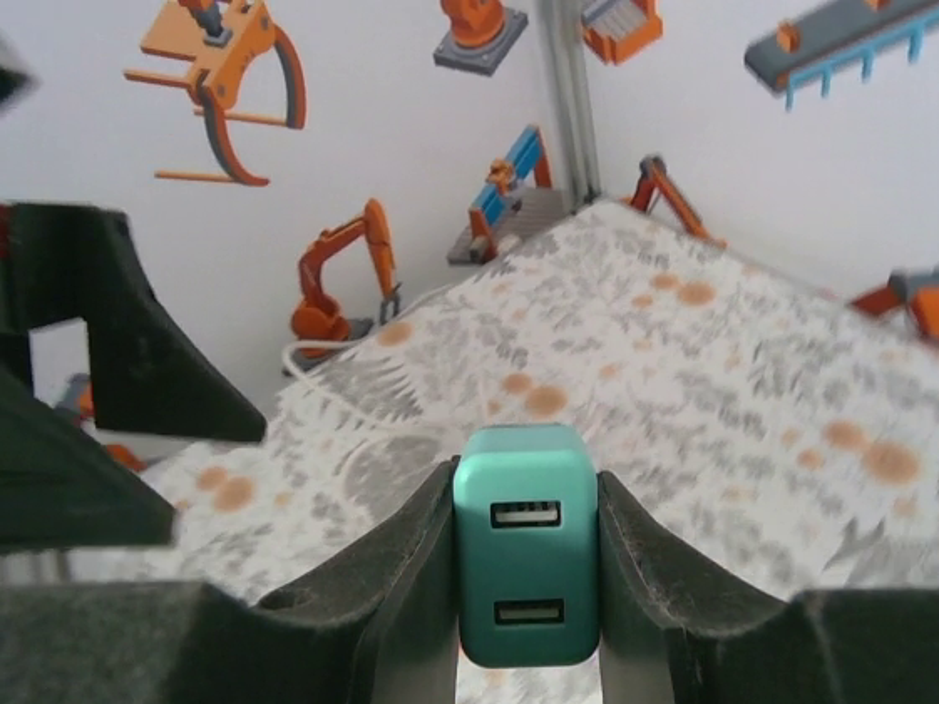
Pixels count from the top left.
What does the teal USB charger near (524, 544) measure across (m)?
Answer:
0.021 meters.
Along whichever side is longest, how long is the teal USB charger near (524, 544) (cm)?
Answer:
4.6 centimeters.
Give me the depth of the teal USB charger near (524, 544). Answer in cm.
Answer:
11.6 centimeters.
